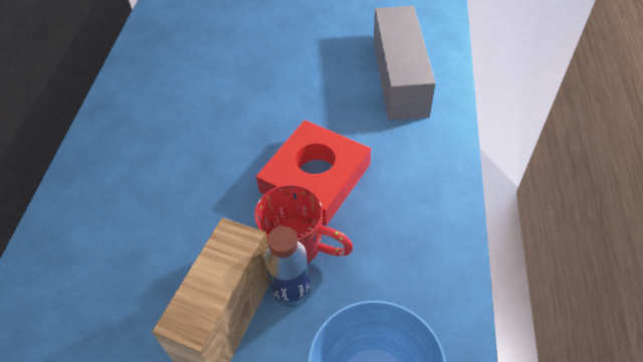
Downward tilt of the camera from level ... 52 degrees
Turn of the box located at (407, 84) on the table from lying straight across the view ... 86 degrees
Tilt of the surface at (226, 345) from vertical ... 0 degrees
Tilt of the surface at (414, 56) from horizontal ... 0 degrees
